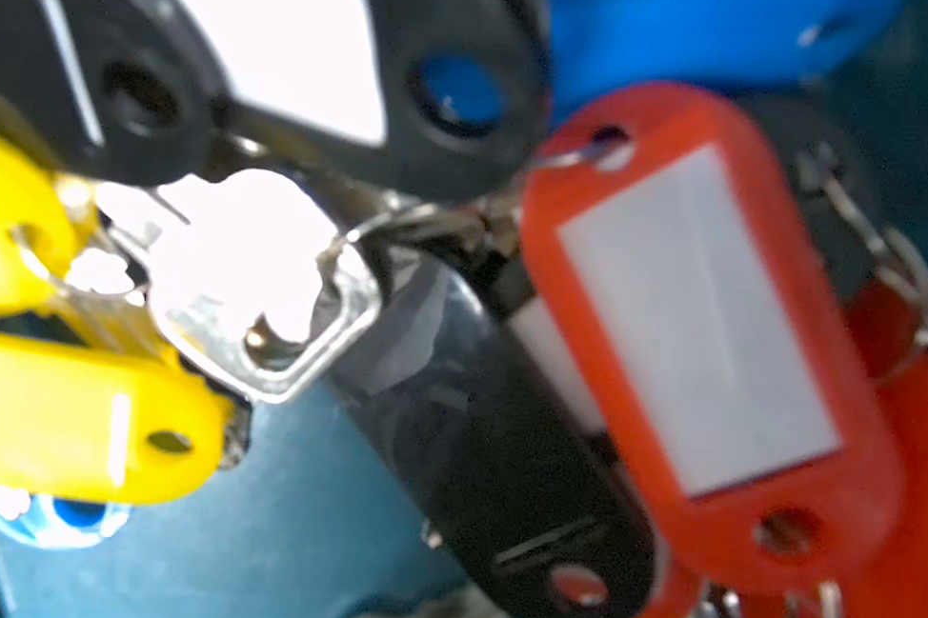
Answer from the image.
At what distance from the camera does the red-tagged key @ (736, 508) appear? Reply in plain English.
About 6.1 centimeters from the camera.
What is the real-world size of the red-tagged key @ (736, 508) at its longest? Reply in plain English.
I'd put the red-tagged key @ (736, 508) at 4.7 centimeters.
